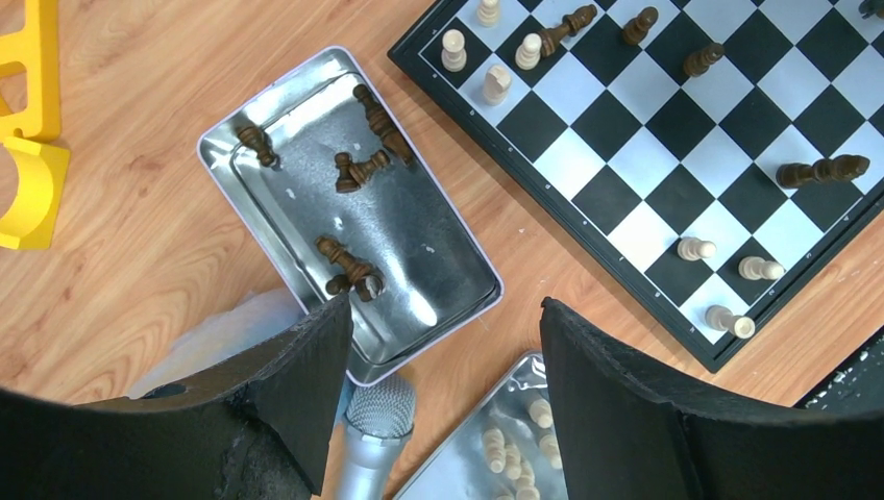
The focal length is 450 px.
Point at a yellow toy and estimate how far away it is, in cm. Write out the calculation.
Position in the image: (41, 158)
Opposite edges: (32, 248), (36, 143)
Size in pixels = sqrt((36 - 32)^2 + (248 - 143)^2) = 105 px
Real size ≈ 7.5 cm
Distance from the camera = focal length * real size / size in pixels = 450 * 7.5 / 105 = 32.1 cm
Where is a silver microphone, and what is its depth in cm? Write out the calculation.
Position in the image: (378, 421)
Opposite edges: (345, 434), (406, 441)
Size in pixels = sqrt((406 - 345)^2 + (441 - 434)^2) = 61 px
Real size ≈ 4.0 cm
Distance from the camera = focal length * real size / size in pixels = 450 * 4.0 / 61 = 29.5 cm
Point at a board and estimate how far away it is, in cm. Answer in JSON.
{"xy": [645, 150], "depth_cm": 30.4}
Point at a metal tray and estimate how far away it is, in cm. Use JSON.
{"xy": [400, 228], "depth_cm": 32.7}
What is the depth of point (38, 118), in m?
0.310
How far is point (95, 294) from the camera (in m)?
0.333
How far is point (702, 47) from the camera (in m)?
0.299
